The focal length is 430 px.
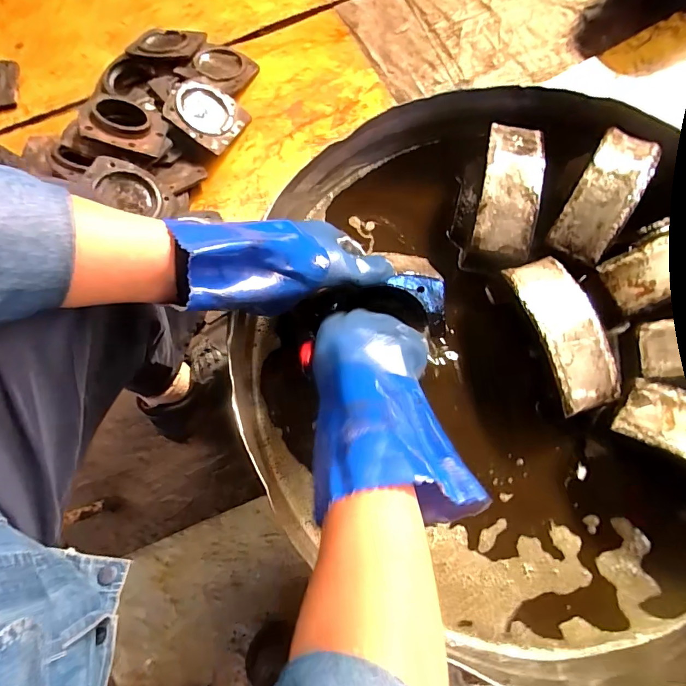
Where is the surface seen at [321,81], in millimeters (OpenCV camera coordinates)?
(-55, -678, 1122)

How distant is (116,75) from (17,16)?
48.8cm

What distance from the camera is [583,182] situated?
1.520ft

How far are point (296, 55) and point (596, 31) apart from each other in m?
0.864

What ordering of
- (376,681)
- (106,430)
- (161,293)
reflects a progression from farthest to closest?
1. (106,430)
2. (161,293)
3. (376,681)

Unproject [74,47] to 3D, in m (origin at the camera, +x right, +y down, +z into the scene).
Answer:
(-0.798, -0.875, 1.283)

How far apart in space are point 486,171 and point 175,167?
2.485 ft

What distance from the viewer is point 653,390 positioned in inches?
16.25

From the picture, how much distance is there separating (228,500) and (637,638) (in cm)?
57.9

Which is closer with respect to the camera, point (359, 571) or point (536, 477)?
point (359, 571)

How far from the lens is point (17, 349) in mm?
350

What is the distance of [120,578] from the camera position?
38.6 centimetres

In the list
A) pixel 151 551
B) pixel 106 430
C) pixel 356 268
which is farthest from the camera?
pixel 106 430

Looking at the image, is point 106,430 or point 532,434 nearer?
point 532,434

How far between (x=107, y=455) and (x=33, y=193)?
0.627 meters

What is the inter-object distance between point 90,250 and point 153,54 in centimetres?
112.7

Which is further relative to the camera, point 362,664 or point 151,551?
point 151,551

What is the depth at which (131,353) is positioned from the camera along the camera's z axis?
0.420 m

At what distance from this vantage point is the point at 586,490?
440 millimetres

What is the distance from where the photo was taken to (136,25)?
50.69 inches

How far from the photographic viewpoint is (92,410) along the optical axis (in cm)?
42.3

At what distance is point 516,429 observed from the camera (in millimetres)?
462

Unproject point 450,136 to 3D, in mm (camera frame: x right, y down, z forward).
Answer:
(140, -268, 564)
